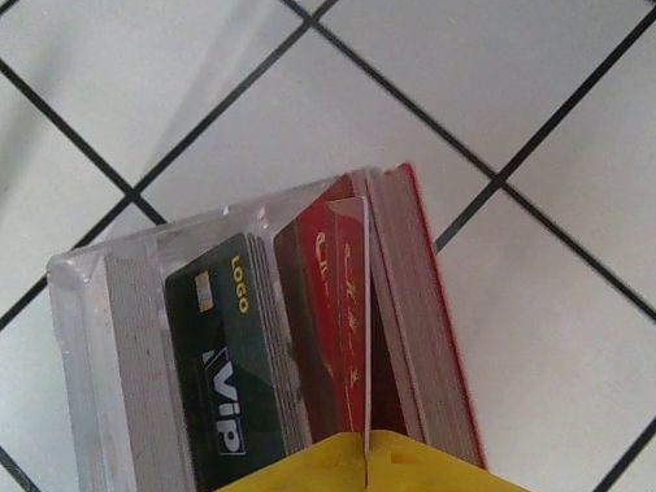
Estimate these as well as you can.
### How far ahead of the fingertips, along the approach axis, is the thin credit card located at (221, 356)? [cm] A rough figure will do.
5 cm.

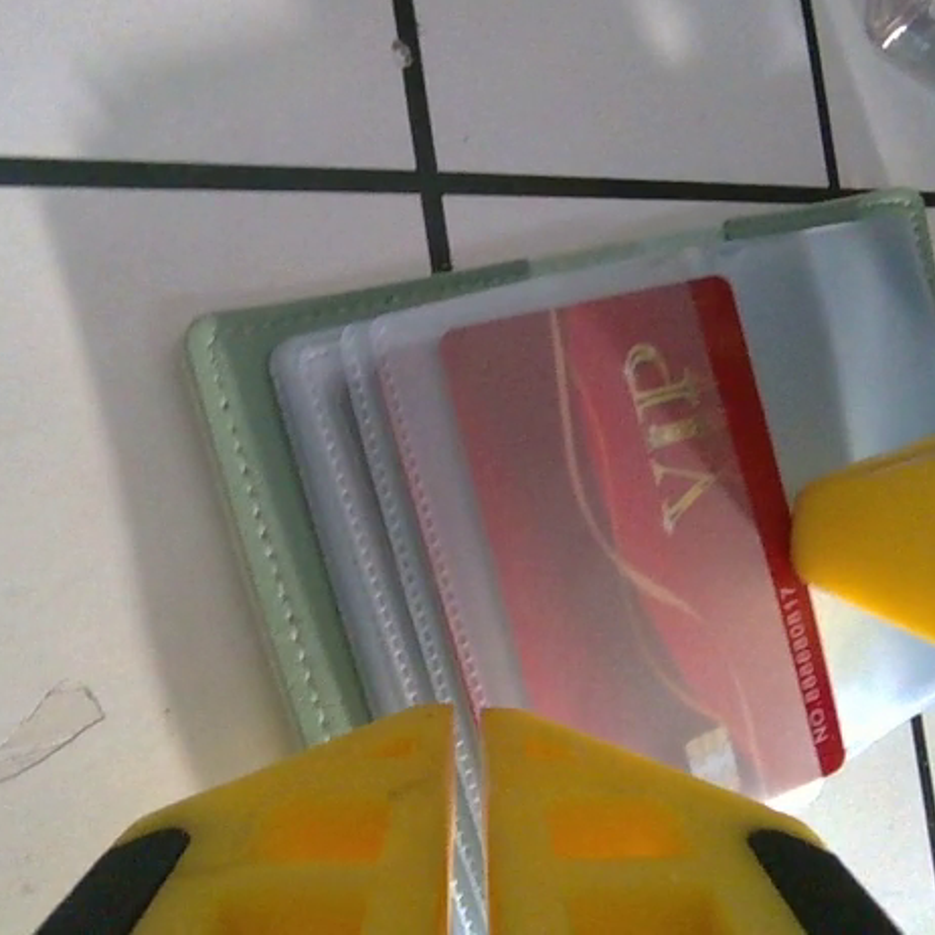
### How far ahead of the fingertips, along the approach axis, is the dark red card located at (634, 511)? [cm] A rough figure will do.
4 cm.

